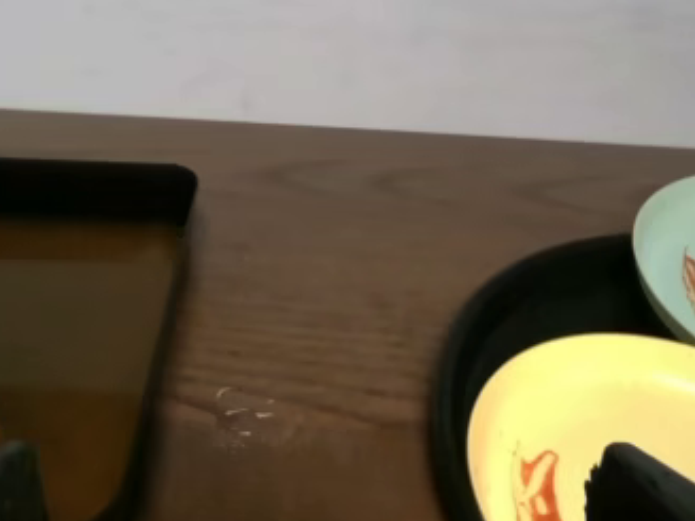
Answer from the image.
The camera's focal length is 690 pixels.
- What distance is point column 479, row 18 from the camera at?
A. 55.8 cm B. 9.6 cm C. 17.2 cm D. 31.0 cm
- A
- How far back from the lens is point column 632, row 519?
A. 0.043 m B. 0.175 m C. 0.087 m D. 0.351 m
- C
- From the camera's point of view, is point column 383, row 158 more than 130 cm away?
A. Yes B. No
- B
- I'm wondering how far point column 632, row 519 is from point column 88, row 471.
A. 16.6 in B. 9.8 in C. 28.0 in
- B
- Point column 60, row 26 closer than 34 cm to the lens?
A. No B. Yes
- A
